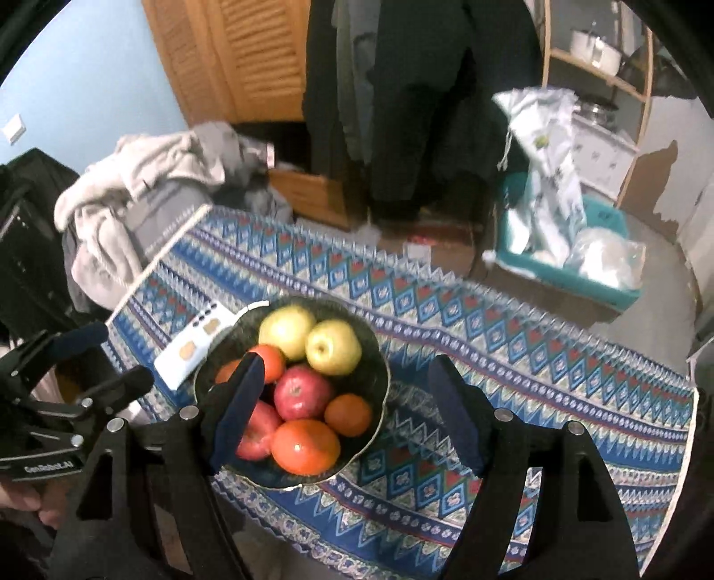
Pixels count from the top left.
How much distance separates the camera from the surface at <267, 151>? 89.1cm.
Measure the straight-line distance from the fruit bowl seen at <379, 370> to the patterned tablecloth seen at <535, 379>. 21.2cm.
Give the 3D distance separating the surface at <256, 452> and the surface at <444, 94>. 58.9cm.
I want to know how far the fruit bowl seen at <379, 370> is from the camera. 28.1cm.
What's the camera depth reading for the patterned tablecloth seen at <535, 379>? 28.0cm.
